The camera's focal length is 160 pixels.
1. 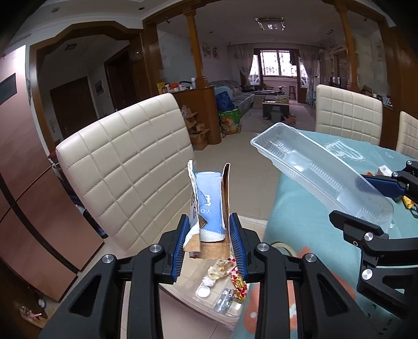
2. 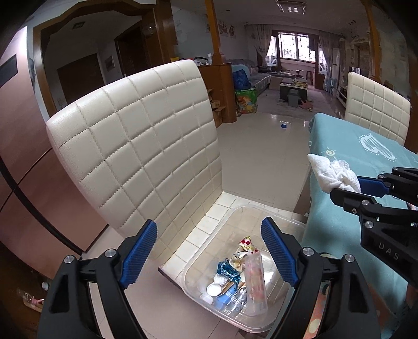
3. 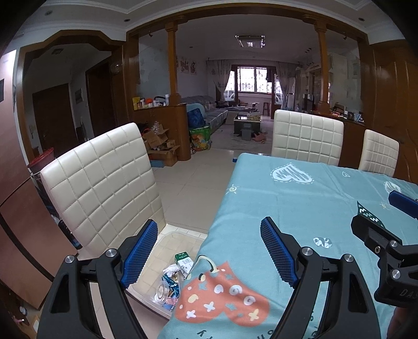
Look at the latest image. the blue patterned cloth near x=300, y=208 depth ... 381 millimetres
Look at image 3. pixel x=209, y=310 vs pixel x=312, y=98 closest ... pixel x=209, y=310
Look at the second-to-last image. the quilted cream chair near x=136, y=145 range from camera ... 293 millimetres
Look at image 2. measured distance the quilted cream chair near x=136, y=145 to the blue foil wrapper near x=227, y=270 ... 383 millimetres
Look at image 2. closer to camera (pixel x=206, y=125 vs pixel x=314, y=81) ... pixel x=206, y=125
